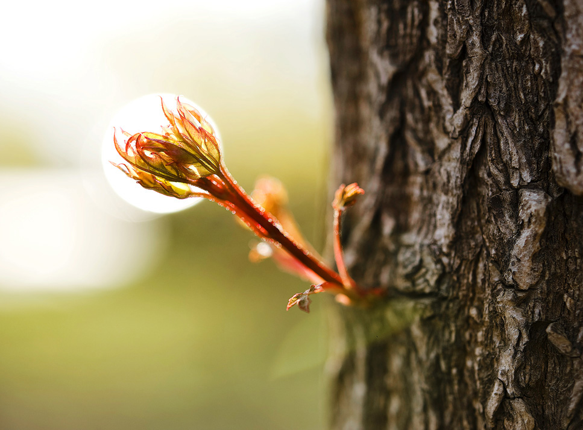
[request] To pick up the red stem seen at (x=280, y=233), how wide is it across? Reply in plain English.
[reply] Looks like 3 mm.
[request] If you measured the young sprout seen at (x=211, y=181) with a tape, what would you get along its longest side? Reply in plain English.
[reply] 62 mm or so.
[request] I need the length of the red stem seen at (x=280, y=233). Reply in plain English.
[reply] I make the red stem seen at (x=280, y=233) about 35 mm.
